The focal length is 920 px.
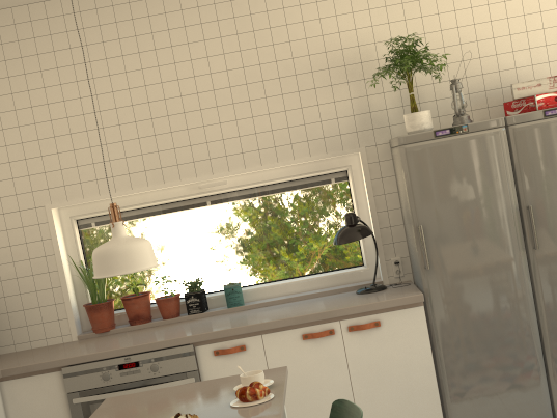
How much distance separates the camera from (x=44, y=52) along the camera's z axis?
17.7ft

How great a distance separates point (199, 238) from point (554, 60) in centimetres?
232

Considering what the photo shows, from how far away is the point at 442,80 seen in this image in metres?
5.31

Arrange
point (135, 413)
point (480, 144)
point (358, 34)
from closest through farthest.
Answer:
point (135, 413) < point (480, 144) < point (358, 34)

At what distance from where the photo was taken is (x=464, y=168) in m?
4.80

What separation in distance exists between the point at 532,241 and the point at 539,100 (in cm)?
74

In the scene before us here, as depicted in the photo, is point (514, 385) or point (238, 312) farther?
point (238, 312)

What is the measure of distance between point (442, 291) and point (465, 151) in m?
0.75

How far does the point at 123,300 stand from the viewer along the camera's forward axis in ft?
17.8

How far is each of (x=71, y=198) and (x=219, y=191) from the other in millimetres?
866

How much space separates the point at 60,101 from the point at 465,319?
2.62 meters

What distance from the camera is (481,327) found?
4834 millimetres

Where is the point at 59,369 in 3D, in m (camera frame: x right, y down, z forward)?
(-1.16, 0.86, 4.90)

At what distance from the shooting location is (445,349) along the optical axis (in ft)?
15.9

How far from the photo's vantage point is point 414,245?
493 cm

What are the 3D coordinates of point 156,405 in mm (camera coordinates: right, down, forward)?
(-487, 781, 3648)

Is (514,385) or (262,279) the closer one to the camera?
(514,385)

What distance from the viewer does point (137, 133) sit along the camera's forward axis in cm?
538

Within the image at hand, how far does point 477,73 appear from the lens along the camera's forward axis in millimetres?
5299

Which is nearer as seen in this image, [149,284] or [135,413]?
[135,413]

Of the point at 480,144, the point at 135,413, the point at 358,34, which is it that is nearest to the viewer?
the point at 135,413

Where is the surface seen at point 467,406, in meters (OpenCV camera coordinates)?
(1.01, 1.05, 4.86)

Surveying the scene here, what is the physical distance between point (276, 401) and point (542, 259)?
82.3 inches
